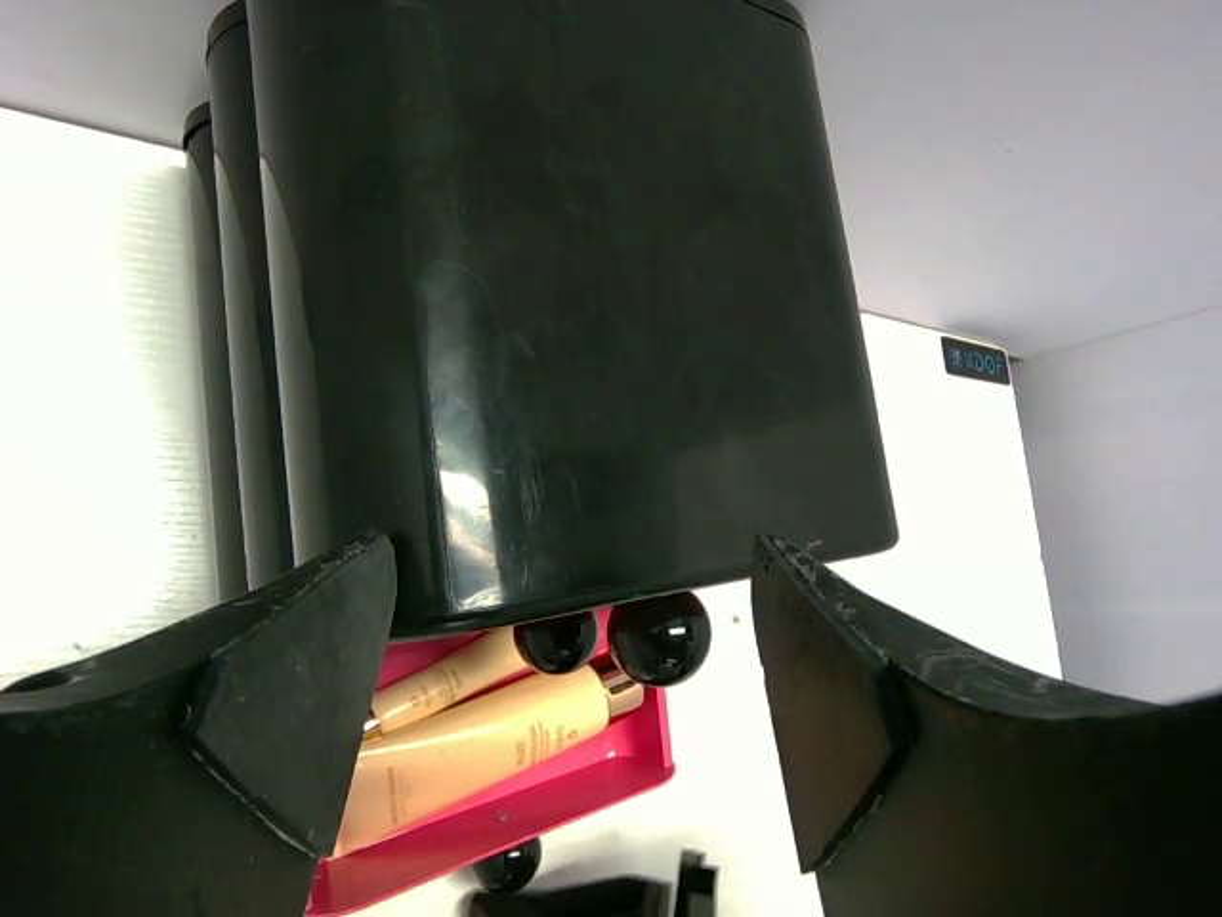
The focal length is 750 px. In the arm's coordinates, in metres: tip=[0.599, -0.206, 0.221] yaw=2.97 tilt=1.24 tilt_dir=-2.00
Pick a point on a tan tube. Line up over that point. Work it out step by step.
Tan tube: at (434, 763)
Where the gripper would land: (531, 559)
Error right in the image ≈ 0.048 m (measured parallel to the ground, though from here the point appears left of the landing spot)
Error up in the image ≈ -0.057 m
Image right, in the arm's axes = (cos(yaw), sin(yaw)) = (cos(2.97), sin(2.97)) = (-0.985, 0.171)
Image up, in the arm's axes = (-sin(yaw), cos(yaw)) = (-0.171, -0.985)
Move = error right × image right + error up × image up = 0.048 × (-0.985, 0.171) + (-0.057) × (-0.171, -0.985) = (-0.038, 0.064) m
Goal = tip + move = (0.599, -0.206) + (-0.038, 0.064) = (0.561, -0.142) m
Length of the move = √((-0.038)² + 0.064²) = 0.074 m
Already lined up (within 0.02 m)? 0.074 ≥ 0.02, so no
